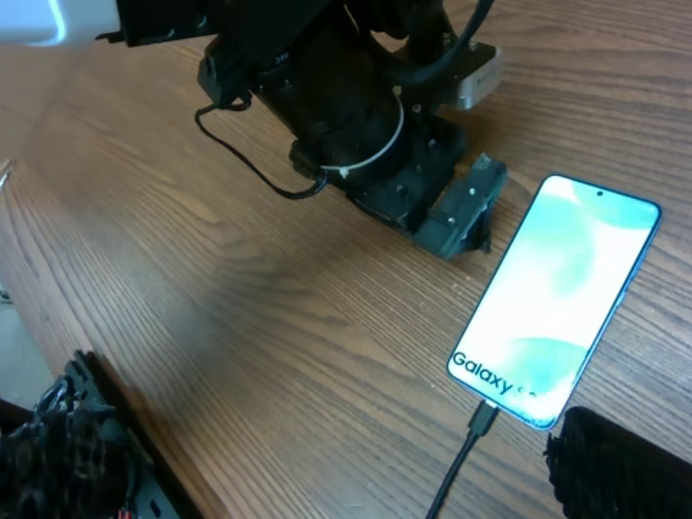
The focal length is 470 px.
Question: Determine if the end effector, advanced 0.1 m along its pointing direction, would still be short of the phone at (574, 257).
[A] Yes
[B] No
Answer: [A] Yes

Question: how far left or right do the fingers have to go to be in line with the phone
[A] right: 0.156 m
[B] left: 0.156 m
Answer: [A] right: 0.156 m

